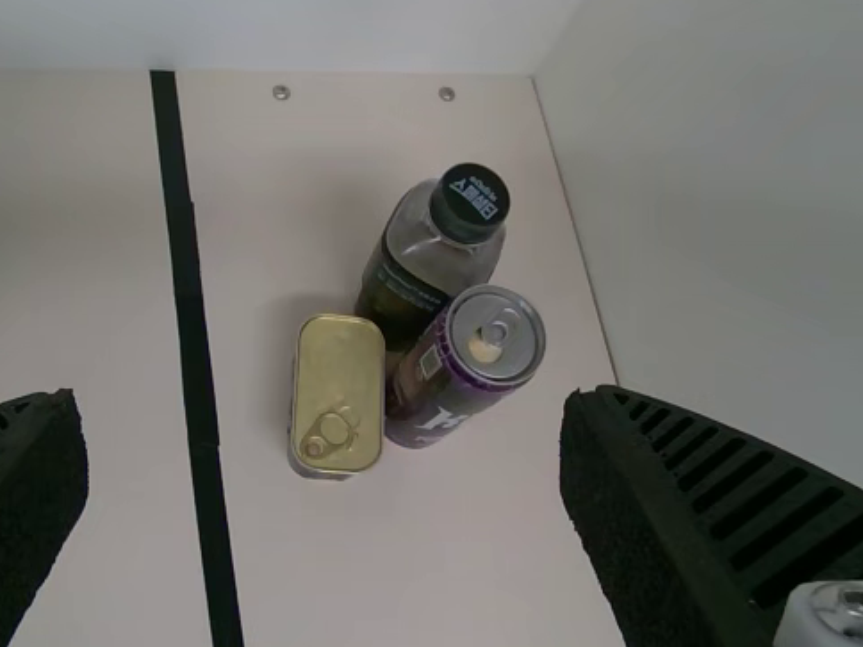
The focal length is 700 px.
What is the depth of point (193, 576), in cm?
42.5
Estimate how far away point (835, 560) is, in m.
0.072
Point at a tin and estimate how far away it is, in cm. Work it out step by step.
Pixel: (339, 384)
Endpoints: (334, 477), (342, 317)
Size in pixels = sqrt((342 - 334)^2 + (477 - 317)^2) = 160 px
Real size ≈ 10.2 cm
Depth = focal length * real size / size in pixels = 700 * 10.2 / 160 = 44.6 cm
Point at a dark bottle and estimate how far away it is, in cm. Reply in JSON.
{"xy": [418, 277], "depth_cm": 39.5}
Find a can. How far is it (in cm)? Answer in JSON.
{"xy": [444, 384], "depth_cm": 36.4}
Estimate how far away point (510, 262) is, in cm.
55.2
